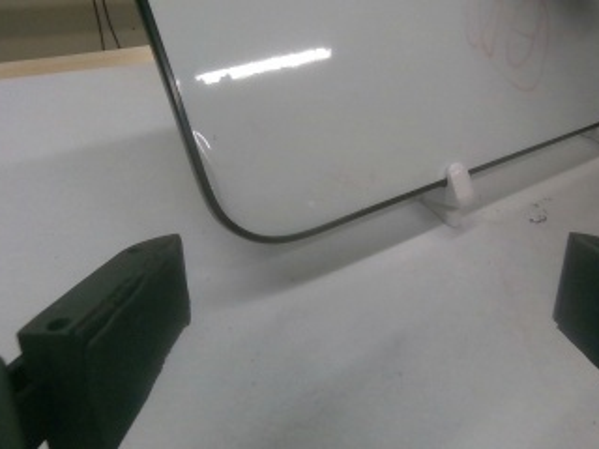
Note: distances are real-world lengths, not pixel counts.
* **the spot at (x=296, y=242) to the spot at (x=15, y=19) straight line:** 126.9 cm
* **camera depth of the spot at (x=347, y=324):** 17.5 cm
* **distance between the spot at (x=493, y=49) and the spot at (x=14, y=38):** 130.3 cm
* **front-most of the spot at (x=15, y=19), the spot at (x=493, y=49):** the spot at (x=493, y=49)
* **range the spot at (x=347, y=324) to the spot at (x=377, y=68):** 12.0 cm
* **the spot at (x=296, y=242) z distance from camera:** 20.9 cm
* **the spot at (x=377, y=68) vs the spot at (x=152, y=144) closest:** the spot at (x=377, y=68)
* **camera-to-spot at (x=14, y=38) distance:** 111.8 cm
